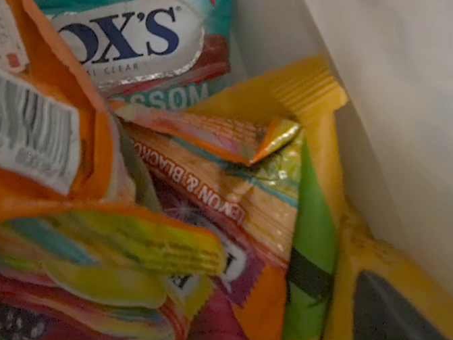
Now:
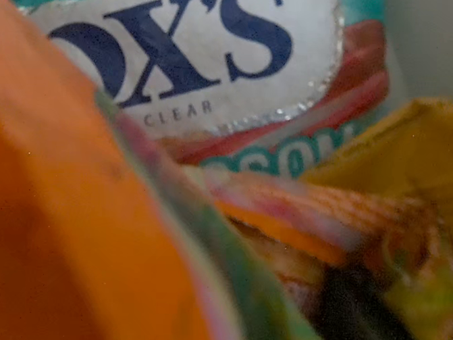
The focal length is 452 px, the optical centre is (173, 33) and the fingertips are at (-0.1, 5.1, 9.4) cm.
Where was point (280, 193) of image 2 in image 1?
[167, 117]
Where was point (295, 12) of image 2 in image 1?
[181, 26]
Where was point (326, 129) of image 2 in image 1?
[193, 83]
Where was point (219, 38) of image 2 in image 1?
[144, 34]
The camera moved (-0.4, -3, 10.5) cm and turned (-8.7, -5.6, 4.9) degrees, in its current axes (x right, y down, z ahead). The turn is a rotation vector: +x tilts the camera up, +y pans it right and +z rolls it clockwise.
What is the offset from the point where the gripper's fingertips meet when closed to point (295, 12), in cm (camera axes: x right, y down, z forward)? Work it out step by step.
In image 1: (181, 26)
Lens distortion: small
Without the rotation = (181, 26) rotated by (8.7, 5.6, -4.9) degrees = (222, -46)
Disparity in x = 222 − 295 = -73 px
Pixels from centre = 222 − 173 = 49 px
Depth = (focal length × move right − pixels from centre × move ahead) / disparity = (452 × (-0.4) − 49 × 10.5) / (-73) = (-180.8 − 514.5) / (-73) = -695.3 / (-73) = 9.5 cm
Right of the camera = (x − centre x) × depth / focal length = (295 − 173) × 9.5 / 452 = 2.6 cm
Down from the camera = (y − centre y) × depth / focal length = (12 − 33) × 9.5 / 452 = -0.4 cm
From the fingertips = (right, down, depth) − fingertips = (2.6, -0.4, 9.5) − (-0.1, 5.1, 9.4) = (2.7, -5.5, 0.1) cm
Would the fingertips close on that exact spot? no
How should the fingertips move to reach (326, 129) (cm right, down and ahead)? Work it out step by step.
In image 1: (193, 83)
Lens distortion: small
Without the rotation = (193, 83) rotated by (8.7, 5.6, -4.9) degrees = (239, 11)
Disparity in y = 11 − 129 = -118 px
Pixels from centre = 11 − 33 = -22 px
Depth = (focal length × move down − pixels from centre × move ahead) / disparity = (452 × (-3) − (-22) × 10.5) / (-118) = (-1356 − (-231)) / (-118) = -1125 / (-118) = 9.5 cm
Right of the camera = (x − centre x) × depth / focal length = (326 − 173) × 9.5 / 452 = 3.2 cm
Down from the camera = (y − centre y) × depth / focal length = (129 − 33) × 9.5 / 452 = 2.0 cm
From the fingertips = (right, down, depth) − fingertips = (3.2, 2.0, 9.5) − (-0.1, 5.1, 9.4) = (3.3, -3.1, 0.1) cm
Would the fingertips close on that exact spot? no
